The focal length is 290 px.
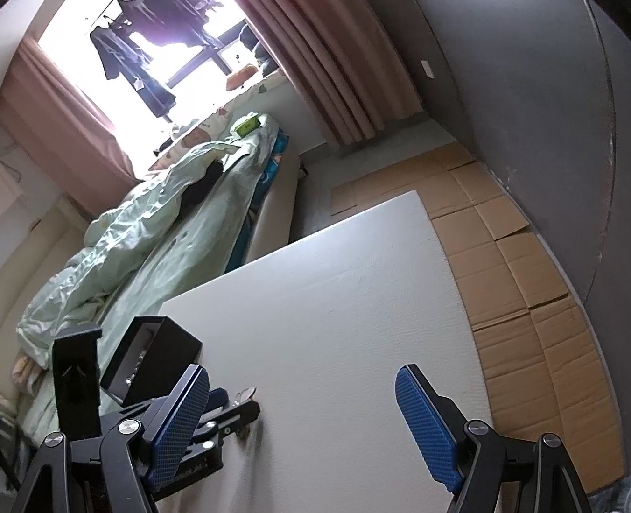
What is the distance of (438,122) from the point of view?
4.376 feet

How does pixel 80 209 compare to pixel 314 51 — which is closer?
pixel 314 51

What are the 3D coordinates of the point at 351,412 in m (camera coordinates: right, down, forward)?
(0.025, 0.100, 0.166)

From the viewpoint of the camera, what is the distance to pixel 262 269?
34.7 cm

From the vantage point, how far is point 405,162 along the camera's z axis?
123.9 cm

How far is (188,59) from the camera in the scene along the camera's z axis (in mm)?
2016

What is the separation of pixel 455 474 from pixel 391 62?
165.1cm

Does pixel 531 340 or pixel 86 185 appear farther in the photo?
pixel 86 185

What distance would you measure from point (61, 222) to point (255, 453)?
8.949ft

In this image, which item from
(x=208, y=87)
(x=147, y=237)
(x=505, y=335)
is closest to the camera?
(x=505, y=335)

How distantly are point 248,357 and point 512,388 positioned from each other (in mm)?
522

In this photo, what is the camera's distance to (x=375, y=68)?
125.9 centimetres

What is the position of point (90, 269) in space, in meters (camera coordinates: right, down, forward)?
(-0.770, 0.016, 0.769)

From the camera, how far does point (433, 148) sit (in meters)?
1.20

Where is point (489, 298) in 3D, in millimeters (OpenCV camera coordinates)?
(424, 87, 603)

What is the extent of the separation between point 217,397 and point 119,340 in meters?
0.39

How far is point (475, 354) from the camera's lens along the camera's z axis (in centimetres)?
14.6

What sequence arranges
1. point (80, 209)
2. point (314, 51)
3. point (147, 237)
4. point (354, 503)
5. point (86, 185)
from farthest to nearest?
point (80, 209) > point (86, 185) > point (314, 51) > point (147, 237) > point (354, 503)

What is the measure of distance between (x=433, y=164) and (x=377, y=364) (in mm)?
1147

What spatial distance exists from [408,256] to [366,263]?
4.1cm

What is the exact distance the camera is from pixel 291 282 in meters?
0.30

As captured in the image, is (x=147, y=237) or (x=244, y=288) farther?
(x=147, y=237)

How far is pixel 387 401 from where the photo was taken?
158 millimetres
